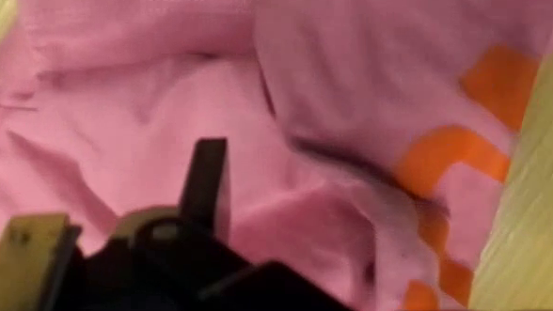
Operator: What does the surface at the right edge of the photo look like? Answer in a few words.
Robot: Pale yellow, like light wood
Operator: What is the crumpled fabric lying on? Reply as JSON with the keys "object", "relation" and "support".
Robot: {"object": "crumpled fabric", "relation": "on", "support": "pale yellowish surface"}
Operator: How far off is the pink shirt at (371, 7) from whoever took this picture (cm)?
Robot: 21.9cm
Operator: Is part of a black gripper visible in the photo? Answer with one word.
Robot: Yes
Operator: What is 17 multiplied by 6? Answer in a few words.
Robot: One hundred and two
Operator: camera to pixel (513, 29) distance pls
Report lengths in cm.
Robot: 22.6cm
